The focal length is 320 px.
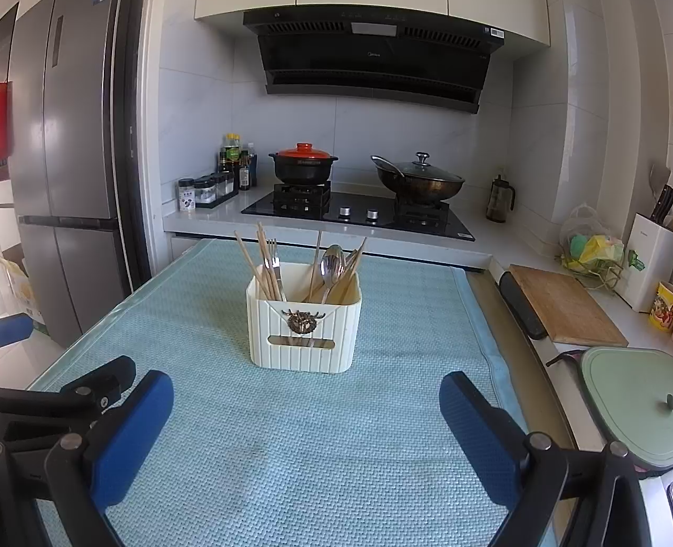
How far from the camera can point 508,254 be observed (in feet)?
2.859

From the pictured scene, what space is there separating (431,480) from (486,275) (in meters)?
0.668

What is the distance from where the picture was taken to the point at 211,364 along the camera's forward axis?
464 mm

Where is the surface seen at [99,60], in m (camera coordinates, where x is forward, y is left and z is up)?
(0.654, 0.738, 0.699)

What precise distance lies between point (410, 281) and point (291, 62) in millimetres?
942

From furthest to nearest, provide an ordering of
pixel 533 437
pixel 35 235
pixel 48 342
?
pixel 48 342 → pixel 35 235 → pixel 533 437

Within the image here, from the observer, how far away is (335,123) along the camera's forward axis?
1279 millimetres

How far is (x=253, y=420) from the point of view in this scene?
377mm

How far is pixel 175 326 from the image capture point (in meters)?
0.534

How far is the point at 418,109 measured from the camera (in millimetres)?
1208

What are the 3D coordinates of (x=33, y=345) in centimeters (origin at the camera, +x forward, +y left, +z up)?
(124.7, 178.0, -43.0)

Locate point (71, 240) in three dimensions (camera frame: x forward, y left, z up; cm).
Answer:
(95.5, 103.4, 13.4)

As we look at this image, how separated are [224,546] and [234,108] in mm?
1515

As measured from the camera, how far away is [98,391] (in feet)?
0.338

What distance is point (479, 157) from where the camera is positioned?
4.092 feet

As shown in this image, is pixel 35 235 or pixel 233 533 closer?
pixel 233 533

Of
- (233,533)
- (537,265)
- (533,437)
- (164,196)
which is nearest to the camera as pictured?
(533,437)

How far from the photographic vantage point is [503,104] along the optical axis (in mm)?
1133

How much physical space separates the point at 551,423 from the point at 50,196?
165.6 centimetres

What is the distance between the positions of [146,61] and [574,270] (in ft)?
4.525

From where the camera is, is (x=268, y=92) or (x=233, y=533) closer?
(x=233, y=533)

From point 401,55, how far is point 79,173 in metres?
1.237

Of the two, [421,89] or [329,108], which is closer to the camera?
[421,89]
